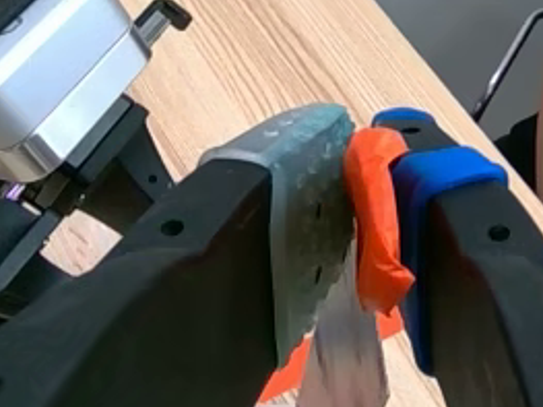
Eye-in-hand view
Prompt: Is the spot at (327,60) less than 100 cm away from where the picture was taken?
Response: Yep.

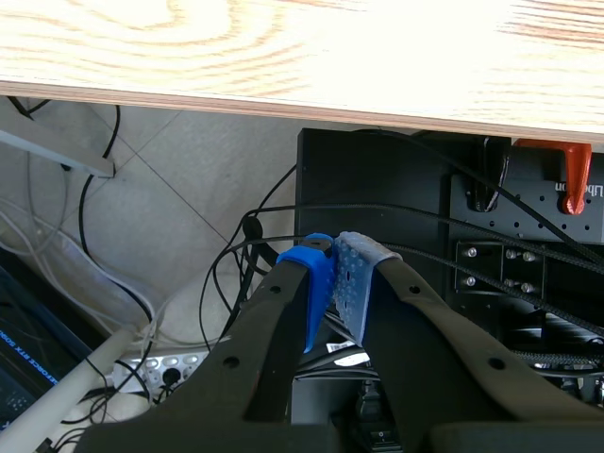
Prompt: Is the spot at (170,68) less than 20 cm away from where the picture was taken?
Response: Yep.

